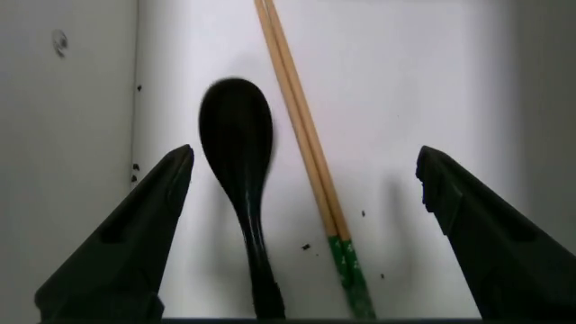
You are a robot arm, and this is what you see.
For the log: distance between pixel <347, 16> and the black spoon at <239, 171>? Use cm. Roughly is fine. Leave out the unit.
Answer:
12
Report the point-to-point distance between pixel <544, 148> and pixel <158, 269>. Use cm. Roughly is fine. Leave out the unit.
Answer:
23
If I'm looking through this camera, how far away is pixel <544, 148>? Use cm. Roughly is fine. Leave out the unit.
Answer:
19
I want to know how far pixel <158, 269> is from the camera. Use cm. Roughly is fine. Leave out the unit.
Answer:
8
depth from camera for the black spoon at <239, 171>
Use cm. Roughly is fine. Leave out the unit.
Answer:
17
